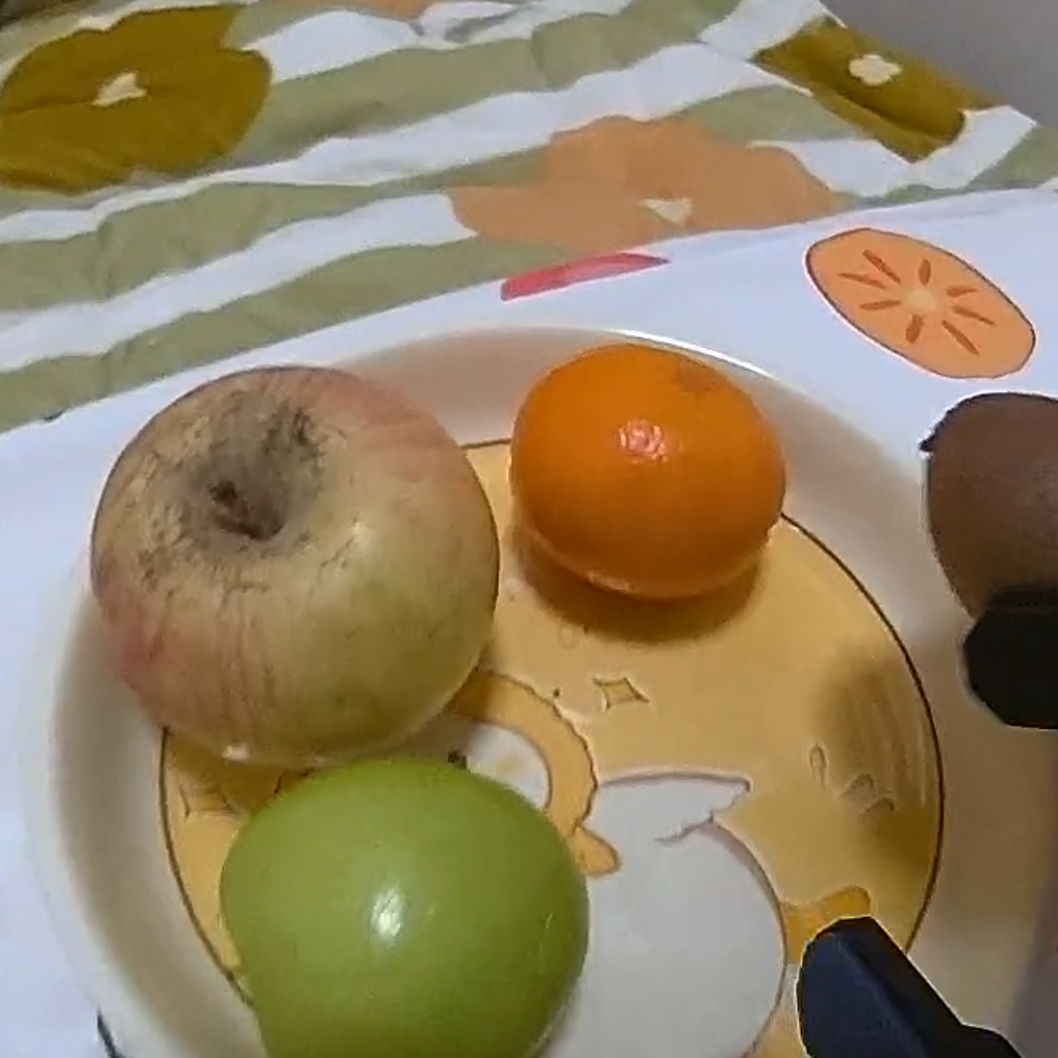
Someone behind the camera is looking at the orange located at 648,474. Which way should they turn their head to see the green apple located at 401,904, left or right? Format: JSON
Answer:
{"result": "left"}
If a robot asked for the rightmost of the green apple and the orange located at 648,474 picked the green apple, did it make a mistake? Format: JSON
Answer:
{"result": "yes"}
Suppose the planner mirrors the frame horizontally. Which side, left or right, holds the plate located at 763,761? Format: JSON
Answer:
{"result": "left"}
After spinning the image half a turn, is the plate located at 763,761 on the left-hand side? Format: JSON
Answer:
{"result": "yes"}
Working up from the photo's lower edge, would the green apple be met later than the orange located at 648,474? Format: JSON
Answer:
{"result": "no"}
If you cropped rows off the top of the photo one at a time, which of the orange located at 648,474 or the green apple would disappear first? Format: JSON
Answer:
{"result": "the orange"}
